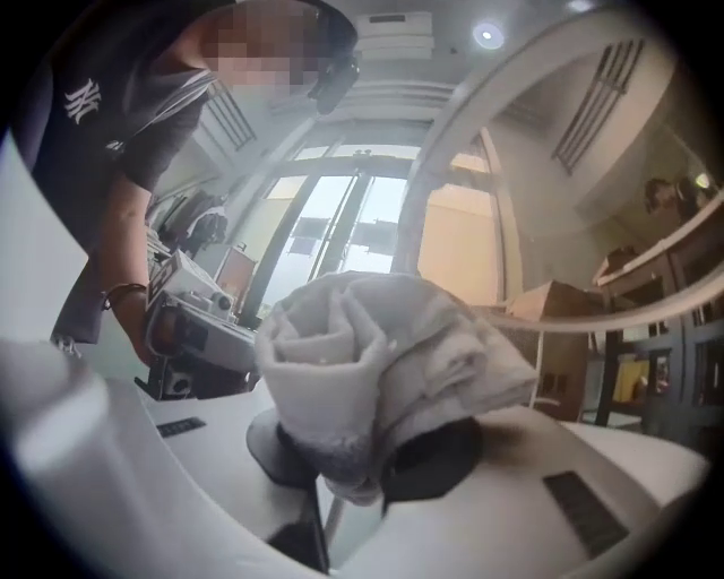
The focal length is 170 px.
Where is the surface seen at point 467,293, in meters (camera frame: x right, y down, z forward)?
(0.986, 0.041, 1.510)

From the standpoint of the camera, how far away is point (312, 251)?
1.85 metres

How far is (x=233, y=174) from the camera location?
2.31 metres

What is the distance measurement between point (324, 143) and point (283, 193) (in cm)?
150.0

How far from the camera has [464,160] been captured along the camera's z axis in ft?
6.97

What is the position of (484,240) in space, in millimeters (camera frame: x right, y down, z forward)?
(1337, -551, 1657)

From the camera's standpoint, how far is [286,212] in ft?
6.91

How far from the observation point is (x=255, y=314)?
167.7 cm

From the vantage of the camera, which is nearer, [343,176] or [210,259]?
[210,259]

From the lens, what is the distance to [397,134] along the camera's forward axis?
8.385 ft

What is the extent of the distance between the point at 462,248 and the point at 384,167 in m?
1.56

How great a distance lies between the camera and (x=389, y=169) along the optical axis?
2.10 meters

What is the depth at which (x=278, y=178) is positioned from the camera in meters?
2.57

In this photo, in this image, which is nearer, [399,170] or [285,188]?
[399,170]

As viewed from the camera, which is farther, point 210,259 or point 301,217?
point 301,217

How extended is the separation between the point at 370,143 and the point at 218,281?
3186mm

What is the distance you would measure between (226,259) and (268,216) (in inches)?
43.63
